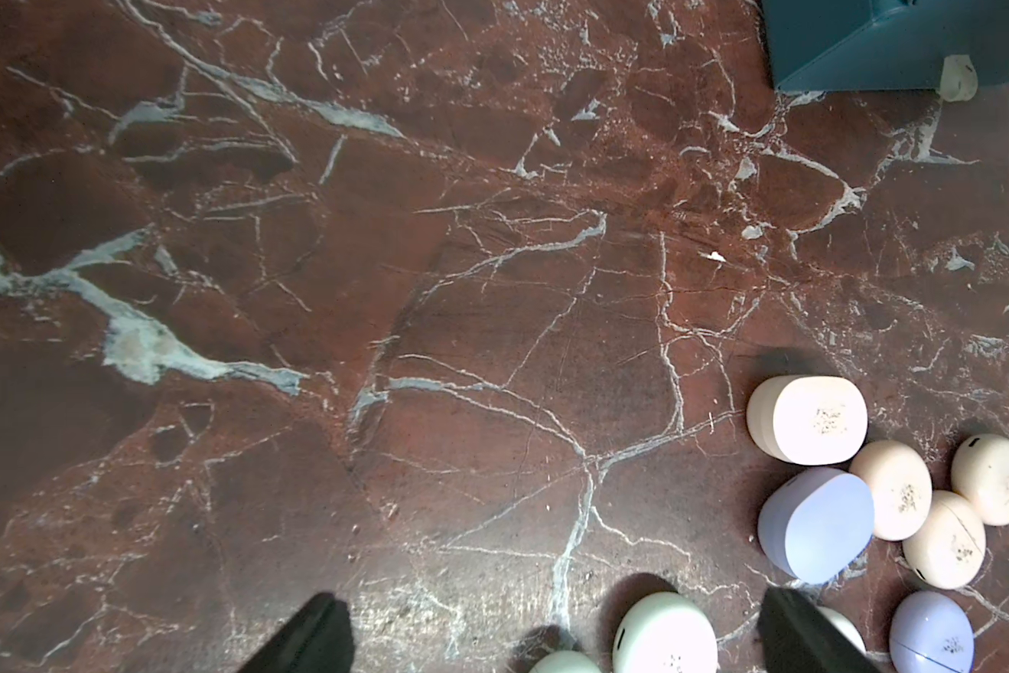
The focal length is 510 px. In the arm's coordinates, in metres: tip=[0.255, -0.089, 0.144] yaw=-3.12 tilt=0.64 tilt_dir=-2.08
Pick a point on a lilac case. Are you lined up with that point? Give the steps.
Lilac case: at (818, 515)
Spot straight below the gripper: (445, 472)
Gap right in the picture ≈ 0.174 m
Gap up in the picture ≈ -0.028 m
Picture right, in the arm's axes = (cos(yaw), sin(yaw)) = (cos(-3.12), sin(-3.12)) = (-1.000, -0.022)
Picture up, in the arm's axes = (-sin(yaw), cos(yaw)) = (0.022, -1.000)
Move = gap right × picture right + gap up × picture up = 0.174 × (-1.000, -0.022) + (-0.028) × (0.022, -1.000) = (-0.175, 0.024) m
Goal = tip + move = (0.255, -0.089) + (-0.175, 0.024) = (0.080, -0.065) m
Distance to move = √((-0.175)² + 0.024²) = 0.177 m
Lined up (within 0.02 m)? 0.177 ≥ 0.02, so no
